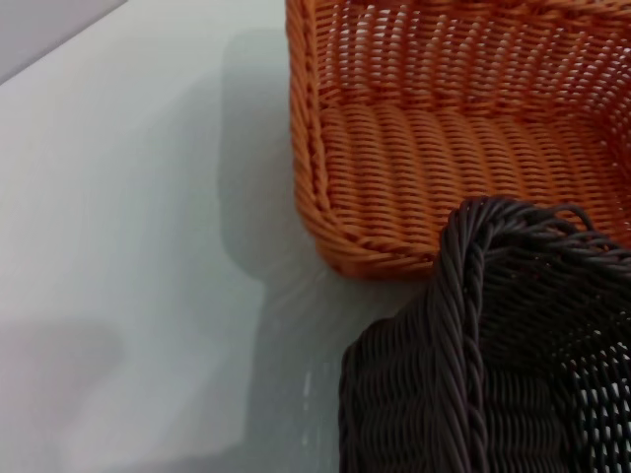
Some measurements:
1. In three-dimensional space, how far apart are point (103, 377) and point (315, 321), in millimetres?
It's about 120 millimetres.
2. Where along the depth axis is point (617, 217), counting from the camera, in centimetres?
42.3 centimetres, roughly.
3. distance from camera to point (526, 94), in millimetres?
Around 447 millimetres.
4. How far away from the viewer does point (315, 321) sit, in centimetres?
Its depth is about 35.4 centimetres.
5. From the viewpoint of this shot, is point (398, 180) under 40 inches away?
yes
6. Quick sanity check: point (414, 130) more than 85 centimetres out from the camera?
no
